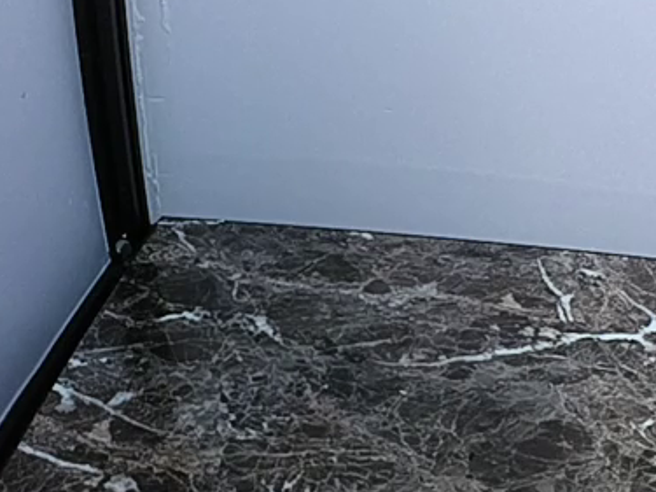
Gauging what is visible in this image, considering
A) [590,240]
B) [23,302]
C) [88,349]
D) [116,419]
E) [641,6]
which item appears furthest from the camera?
[590,240]

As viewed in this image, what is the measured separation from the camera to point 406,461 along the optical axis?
0.260 meters

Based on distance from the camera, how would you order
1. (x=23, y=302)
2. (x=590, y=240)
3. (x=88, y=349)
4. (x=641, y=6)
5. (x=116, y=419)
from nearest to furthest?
1. (x=116, y=419)
2. (x=88, y=349)
3. (x=23, y=302)
4. (x=641, y=6)
5. (x=590, y=240)

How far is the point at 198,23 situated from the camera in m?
0.405

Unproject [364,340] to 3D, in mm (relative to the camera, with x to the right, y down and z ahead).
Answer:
(21, 53, 334)

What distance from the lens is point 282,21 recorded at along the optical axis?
0.399 meters

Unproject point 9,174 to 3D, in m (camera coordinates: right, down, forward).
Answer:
(-0.188, -0.044, 0.321)

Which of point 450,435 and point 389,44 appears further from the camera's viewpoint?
point 389,44

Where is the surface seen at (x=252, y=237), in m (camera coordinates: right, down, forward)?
(-0.053, -0.006, 0.425)

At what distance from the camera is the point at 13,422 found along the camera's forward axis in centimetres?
28.0

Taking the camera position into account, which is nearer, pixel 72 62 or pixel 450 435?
pixel 450 435

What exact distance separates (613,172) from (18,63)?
0.420m

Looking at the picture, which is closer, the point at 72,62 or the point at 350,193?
the point at 72,62

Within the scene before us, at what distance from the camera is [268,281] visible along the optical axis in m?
0.380

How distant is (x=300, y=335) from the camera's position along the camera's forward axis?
1.102ft

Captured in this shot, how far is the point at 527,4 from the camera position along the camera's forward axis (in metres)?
0.373

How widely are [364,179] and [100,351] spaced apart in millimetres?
233

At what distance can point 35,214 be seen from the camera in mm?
353

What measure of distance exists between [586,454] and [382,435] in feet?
0.335

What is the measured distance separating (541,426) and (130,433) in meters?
0.202

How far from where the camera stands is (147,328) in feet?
1.098

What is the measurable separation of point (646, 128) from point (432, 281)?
0.670 feet

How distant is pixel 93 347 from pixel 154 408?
2.47 inches
